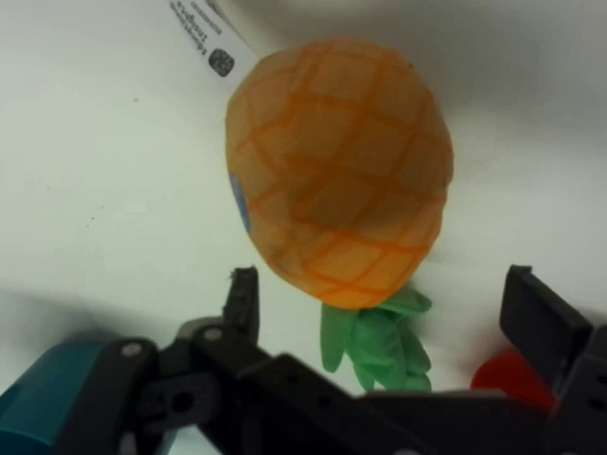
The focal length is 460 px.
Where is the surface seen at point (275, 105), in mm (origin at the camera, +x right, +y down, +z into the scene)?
(-9, -39, 147)

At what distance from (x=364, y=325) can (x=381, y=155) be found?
0.105 metres

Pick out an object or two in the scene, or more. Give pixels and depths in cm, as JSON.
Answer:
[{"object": "plushie", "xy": [341, 171], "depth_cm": 14.3}]

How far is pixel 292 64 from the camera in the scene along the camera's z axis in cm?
15.0

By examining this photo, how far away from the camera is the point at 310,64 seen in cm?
14.7

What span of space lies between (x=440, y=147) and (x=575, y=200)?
0.096 meters

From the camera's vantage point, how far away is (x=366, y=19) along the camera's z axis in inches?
7.51

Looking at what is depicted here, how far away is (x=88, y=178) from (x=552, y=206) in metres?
0.236

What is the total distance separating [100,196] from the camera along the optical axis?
0.848 feet

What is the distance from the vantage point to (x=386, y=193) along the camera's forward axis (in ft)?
0.484

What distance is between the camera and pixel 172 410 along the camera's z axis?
11.2 centimetres

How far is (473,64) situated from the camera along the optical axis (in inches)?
7.56

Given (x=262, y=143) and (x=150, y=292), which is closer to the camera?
(x=262, y=143)

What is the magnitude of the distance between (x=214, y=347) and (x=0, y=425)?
0.664 feet

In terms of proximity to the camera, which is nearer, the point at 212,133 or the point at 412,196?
the point at 412,196

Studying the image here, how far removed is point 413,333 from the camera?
244 mm

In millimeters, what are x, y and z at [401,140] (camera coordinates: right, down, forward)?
(30, -27, 145)

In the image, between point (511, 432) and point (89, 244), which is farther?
point (89, 244)
